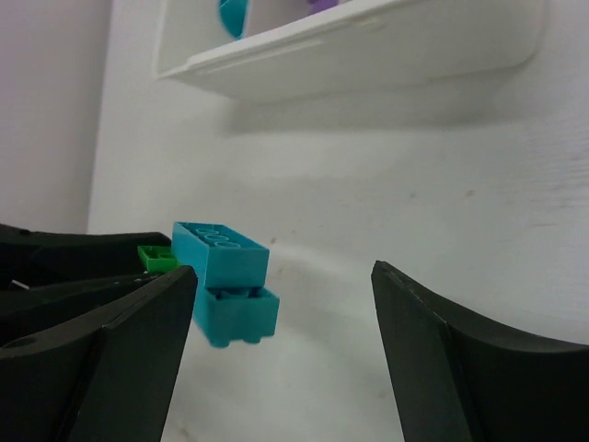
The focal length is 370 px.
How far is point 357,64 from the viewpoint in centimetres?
20.5

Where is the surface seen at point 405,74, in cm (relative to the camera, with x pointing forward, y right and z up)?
(21.2, 6.4, 8.8)

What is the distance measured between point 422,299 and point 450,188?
0.416 feet

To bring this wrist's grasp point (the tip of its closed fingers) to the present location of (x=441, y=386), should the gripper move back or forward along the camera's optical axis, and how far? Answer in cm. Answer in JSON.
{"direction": "back", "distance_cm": 6.9}

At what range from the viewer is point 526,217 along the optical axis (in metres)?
0.179

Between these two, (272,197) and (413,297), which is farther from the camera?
(272,197)

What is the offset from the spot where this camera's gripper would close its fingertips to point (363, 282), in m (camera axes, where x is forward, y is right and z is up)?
(0.093, 0.050, -0.020)

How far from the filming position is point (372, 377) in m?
0.231

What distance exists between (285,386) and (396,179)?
0.179 m

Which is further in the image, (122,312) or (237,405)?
(237,405)

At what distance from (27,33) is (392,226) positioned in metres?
0.790

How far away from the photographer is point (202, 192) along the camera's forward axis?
39.9cm

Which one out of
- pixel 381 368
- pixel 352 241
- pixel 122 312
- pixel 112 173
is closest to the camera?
pixel 122 312

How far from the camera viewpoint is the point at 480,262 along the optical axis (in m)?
0.192

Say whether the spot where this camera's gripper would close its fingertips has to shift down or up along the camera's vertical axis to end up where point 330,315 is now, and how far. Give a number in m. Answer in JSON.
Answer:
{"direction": "down", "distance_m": 0.046}

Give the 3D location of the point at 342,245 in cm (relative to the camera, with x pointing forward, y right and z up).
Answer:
(25.7, 3.3, -1.5)

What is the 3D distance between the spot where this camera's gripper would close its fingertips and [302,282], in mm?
135

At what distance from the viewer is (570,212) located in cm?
16.6

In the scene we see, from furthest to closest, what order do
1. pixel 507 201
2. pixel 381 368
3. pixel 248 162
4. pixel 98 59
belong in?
pixel 98 59 > pixel 248 162 > pixel 381 368 > pixel 507 201

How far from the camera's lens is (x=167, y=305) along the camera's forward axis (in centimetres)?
11.7

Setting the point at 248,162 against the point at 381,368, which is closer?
the point at 381,368

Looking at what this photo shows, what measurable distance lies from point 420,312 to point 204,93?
1.279 feet

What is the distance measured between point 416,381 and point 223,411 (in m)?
0.291

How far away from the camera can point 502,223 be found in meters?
0.186

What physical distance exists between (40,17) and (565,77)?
0.856 m

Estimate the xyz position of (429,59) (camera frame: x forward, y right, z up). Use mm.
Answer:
(187, 69, 85)

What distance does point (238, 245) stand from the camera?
176 millimetres
